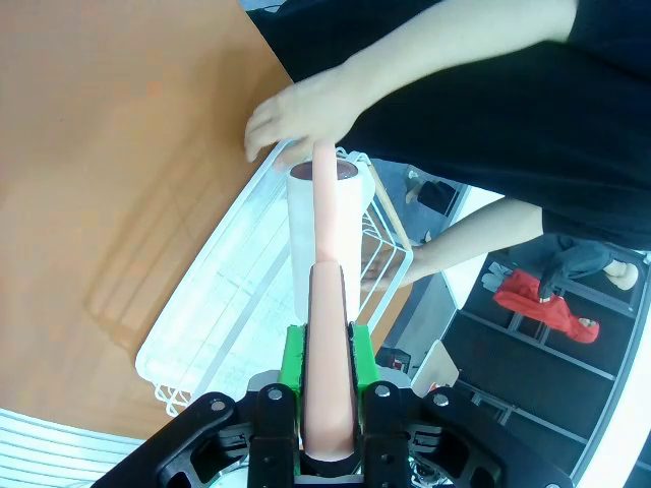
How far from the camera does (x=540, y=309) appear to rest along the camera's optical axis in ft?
9.105

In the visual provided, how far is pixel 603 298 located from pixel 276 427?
5.301m

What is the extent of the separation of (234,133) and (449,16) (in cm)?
30.6

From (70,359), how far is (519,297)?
3331 millimetres

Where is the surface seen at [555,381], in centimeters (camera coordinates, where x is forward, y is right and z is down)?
(372.4, 285.0, 163.0)

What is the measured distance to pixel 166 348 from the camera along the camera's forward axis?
0.486 metres

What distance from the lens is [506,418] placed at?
3.831m

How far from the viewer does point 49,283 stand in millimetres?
331

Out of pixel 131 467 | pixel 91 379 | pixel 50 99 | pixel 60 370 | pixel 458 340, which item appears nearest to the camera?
pixel 131 467

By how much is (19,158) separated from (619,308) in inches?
212.06

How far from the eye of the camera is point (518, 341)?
432.0cm

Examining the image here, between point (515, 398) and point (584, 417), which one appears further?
point (515, 398)

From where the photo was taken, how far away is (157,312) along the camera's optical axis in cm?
46.1

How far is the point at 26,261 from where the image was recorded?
0.304 metres

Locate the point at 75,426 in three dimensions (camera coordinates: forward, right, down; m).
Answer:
(0.392, -0.351, 0.249)

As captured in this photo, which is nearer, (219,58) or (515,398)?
(219,58)

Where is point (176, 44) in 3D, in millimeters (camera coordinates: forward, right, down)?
(356, -172, -238)

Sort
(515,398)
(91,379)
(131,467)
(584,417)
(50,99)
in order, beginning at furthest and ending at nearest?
1. (515,398)
2. (584,417)
3. (91,379)
4. (50,99)
5. (131,467)

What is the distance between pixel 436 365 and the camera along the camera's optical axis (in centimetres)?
199.1

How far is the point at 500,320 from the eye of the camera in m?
4.604

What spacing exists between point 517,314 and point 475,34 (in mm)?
4986

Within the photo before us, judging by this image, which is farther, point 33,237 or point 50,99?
point 33,237

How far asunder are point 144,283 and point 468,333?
499.1cm
